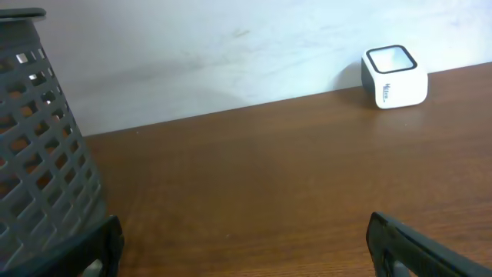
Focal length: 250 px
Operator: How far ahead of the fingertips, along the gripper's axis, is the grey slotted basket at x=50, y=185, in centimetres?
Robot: Close to 15.6 cm.
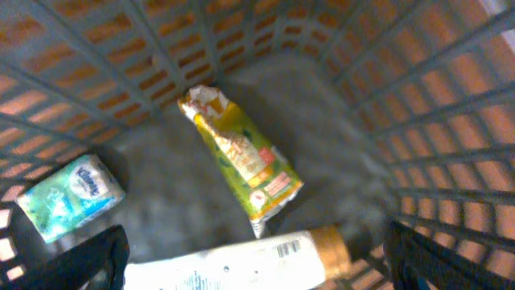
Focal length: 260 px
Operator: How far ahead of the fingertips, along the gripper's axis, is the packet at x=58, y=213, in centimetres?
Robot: Close to 11.6 cm.
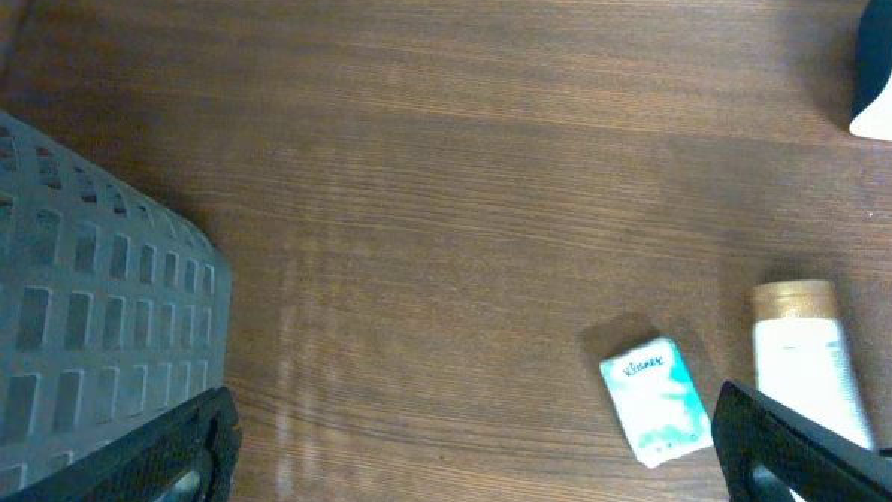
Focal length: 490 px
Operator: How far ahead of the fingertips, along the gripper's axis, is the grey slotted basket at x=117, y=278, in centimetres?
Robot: Close to 15.4 cm.
